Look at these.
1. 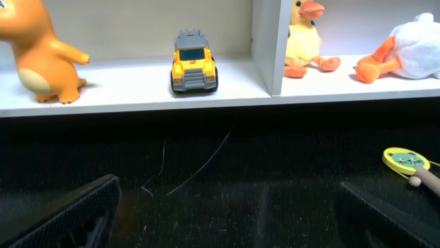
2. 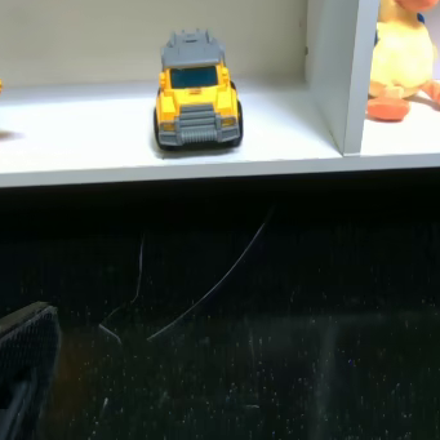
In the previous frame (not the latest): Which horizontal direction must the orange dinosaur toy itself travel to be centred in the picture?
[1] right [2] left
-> 1
